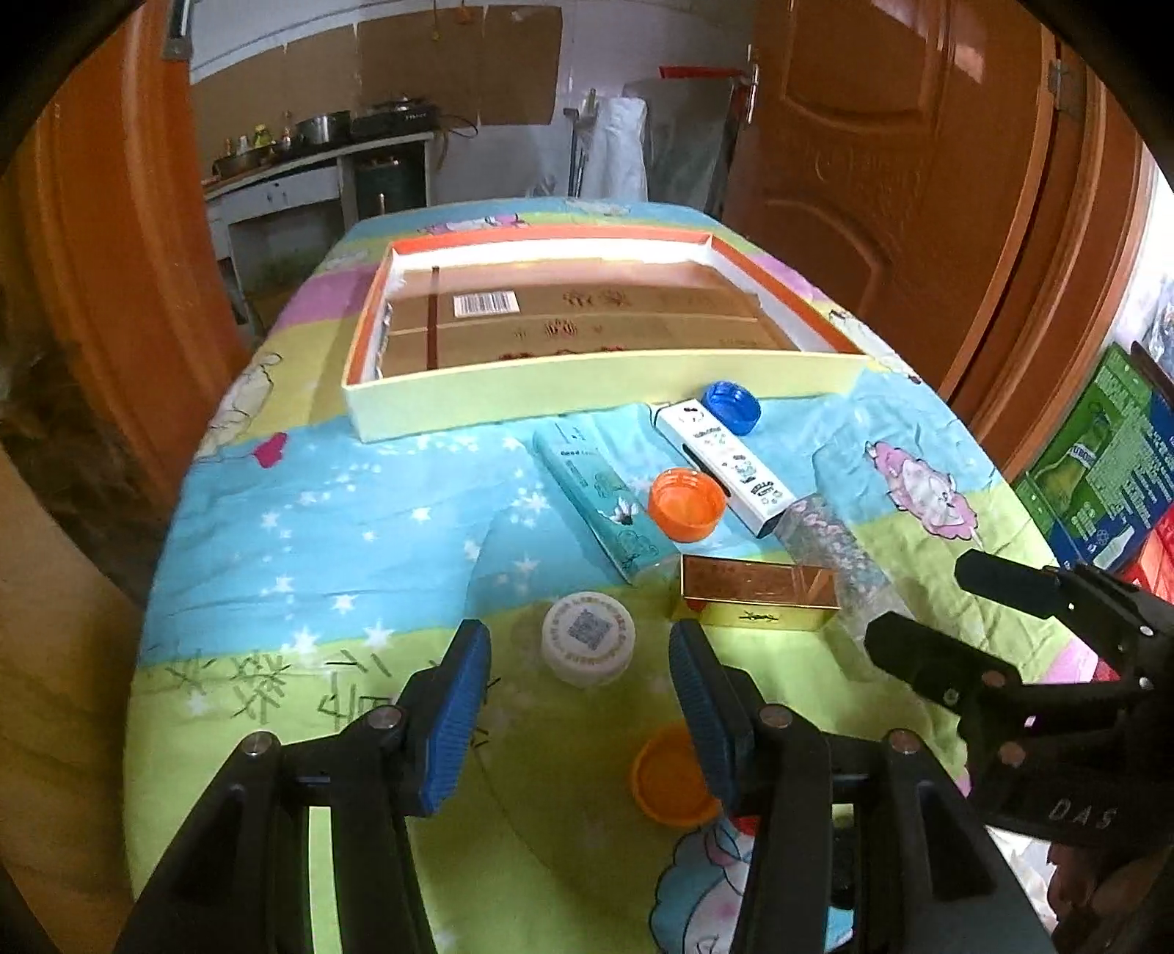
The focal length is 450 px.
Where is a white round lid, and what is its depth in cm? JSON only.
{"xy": [588, 630], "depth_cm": 13.7}
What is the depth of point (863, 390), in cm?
26.9
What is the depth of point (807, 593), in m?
0.14
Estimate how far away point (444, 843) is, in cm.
9.9
